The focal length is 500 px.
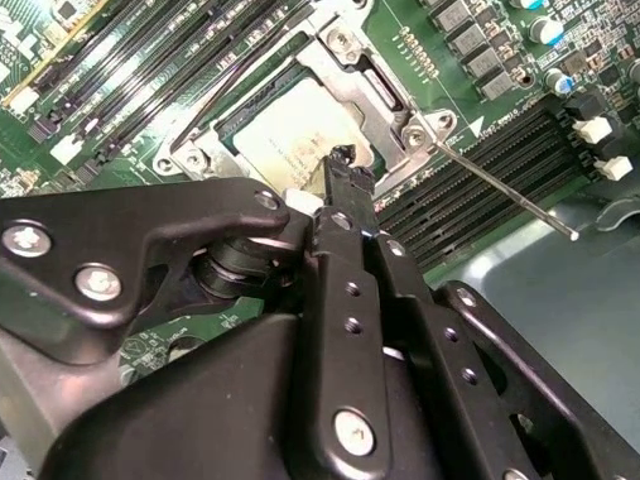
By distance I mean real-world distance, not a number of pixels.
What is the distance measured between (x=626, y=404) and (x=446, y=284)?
7.6cm

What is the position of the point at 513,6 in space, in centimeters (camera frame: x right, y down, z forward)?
(6.6, -7.9, 16.7)

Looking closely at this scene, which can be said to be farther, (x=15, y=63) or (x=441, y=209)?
(x=441, y=209)

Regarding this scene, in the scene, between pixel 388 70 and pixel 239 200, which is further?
pixel 388 70

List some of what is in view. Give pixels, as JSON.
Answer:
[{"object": "thin lever rod", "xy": [508, 188]}]

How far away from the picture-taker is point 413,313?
10.0 centimetres

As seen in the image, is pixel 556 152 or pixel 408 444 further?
pixel 556 152

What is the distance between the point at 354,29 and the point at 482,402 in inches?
5.13

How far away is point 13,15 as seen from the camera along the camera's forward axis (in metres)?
0.159

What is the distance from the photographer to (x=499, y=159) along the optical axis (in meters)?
0.198

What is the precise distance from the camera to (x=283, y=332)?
86mm

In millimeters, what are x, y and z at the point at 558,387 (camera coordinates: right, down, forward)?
(48, 29, 102)

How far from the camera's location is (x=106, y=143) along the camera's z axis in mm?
184

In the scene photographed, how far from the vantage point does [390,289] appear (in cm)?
10.9

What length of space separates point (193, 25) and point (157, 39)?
14mm

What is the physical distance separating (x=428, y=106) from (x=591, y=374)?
106 millimetres

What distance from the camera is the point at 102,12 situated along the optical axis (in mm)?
160

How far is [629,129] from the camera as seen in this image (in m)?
0.198
